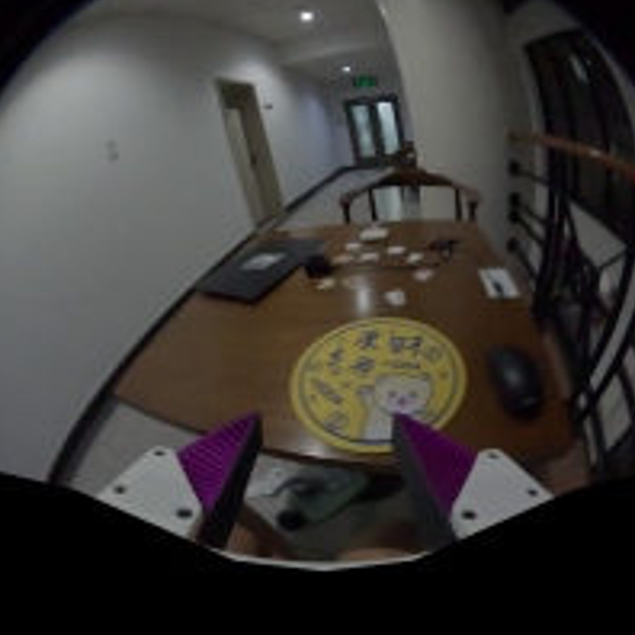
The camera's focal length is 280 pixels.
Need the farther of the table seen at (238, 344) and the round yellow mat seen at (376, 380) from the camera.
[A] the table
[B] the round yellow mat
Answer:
A
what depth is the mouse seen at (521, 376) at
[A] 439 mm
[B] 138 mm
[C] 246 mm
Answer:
C
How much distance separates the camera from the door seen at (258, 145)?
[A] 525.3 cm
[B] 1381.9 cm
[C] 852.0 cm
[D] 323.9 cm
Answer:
D
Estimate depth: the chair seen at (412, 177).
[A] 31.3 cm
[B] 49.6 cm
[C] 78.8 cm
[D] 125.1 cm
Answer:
D
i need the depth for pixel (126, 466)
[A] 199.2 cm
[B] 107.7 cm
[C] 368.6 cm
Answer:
B
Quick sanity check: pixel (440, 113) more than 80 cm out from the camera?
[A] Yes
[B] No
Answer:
A
